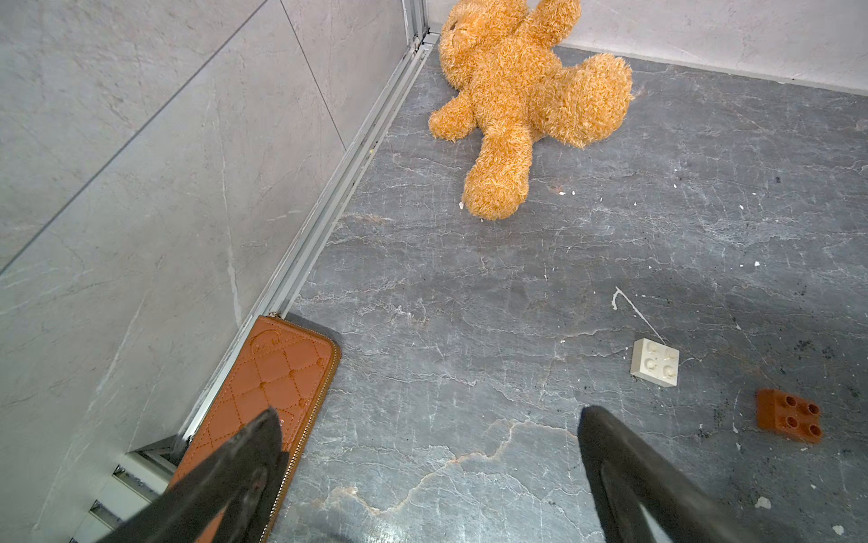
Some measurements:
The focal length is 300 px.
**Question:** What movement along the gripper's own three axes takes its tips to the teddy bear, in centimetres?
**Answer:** Right by 10.5cm, up by 8.9cm and forward by 33.9cm.

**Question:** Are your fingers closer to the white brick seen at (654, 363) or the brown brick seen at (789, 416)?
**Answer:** The white brick.

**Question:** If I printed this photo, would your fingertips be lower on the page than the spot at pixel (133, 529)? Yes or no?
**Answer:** No.

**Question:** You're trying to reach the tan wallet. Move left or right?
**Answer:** Left.

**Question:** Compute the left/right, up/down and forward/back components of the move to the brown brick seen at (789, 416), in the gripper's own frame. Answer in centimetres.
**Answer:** Right by 30.1cm, down by 13.8cm and forward by 11.0cm.

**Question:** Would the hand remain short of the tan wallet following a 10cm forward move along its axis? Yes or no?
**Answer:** Yes.

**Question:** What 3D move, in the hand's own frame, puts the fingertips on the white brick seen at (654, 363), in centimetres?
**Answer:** Right by 20.7cm, down by 12.1cm and forward by 15.0cm.

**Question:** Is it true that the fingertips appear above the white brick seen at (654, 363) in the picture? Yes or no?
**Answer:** No.

